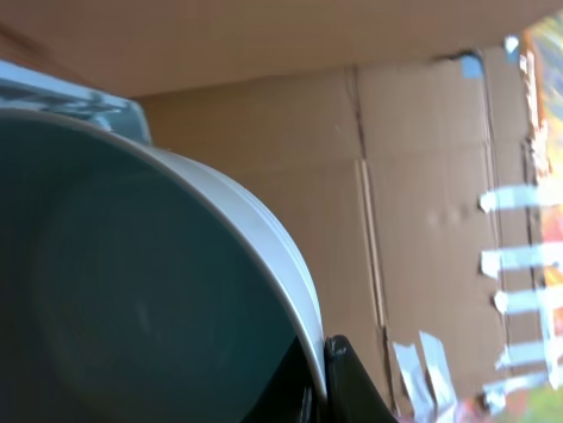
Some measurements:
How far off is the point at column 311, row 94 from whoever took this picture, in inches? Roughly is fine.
32
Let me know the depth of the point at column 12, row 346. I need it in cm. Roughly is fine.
13
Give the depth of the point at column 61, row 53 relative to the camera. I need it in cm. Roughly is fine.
49
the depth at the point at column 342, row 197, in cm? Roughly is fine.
83
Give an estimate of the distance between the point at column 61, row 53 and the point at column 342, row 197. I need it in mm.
547
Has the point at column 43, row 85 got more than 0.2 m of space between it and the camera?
yes
